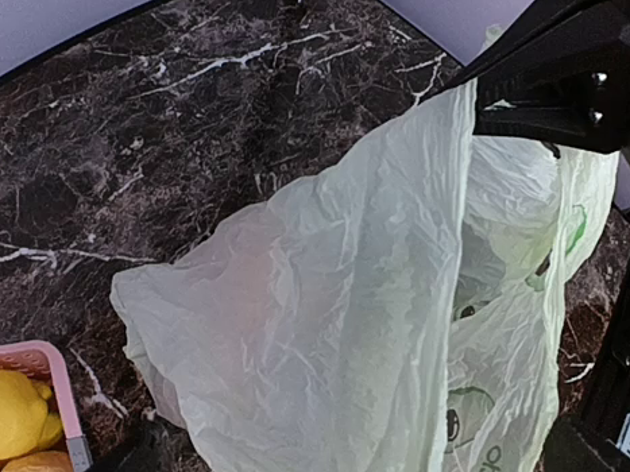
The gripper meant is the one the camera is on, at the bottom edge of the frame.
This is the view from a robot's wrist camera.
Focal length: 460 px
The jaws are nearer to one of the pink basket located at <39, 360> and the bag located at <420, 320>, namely the bag.
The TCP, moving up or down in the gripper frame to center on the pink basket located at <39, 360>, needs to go 4.2 inches down.
